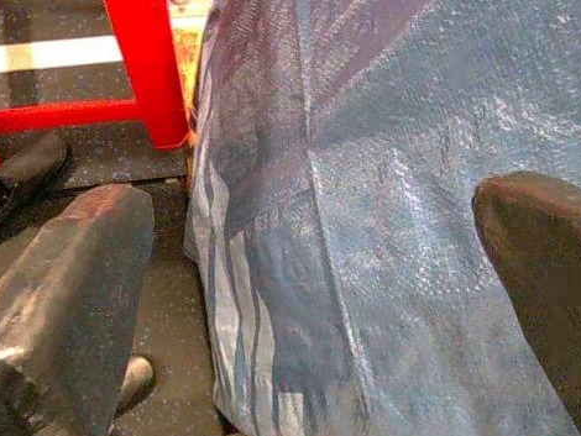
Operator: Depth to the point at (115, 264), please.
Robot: Depth: 76 millimetres.
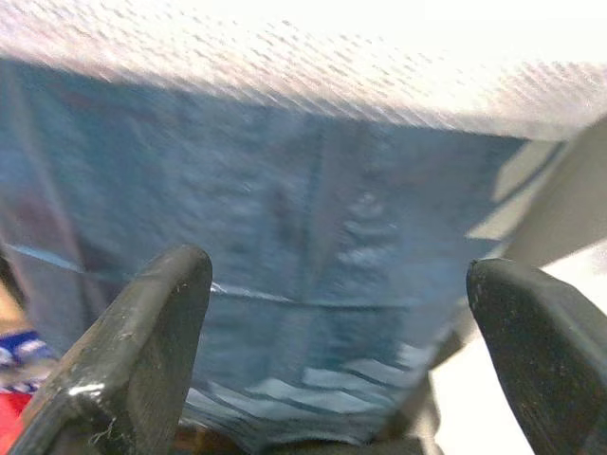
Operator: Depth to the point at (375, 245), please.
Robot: Depth: 374 millimetres.
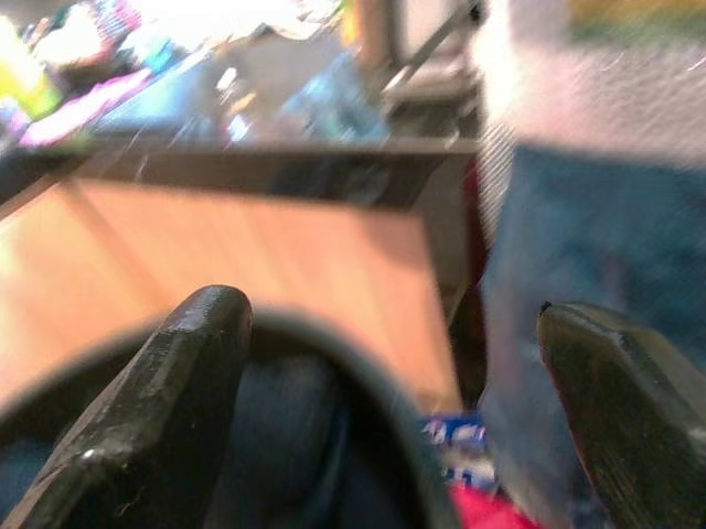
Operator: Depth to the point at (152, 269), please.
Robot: Depth: 1126 millimetres.
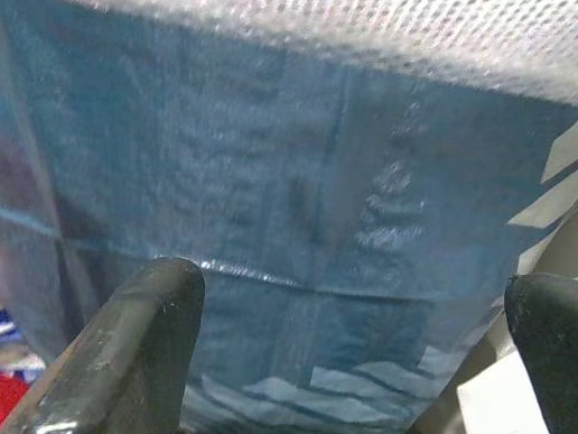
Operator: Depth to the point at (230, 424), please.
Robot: Depth: 581 millimetres.
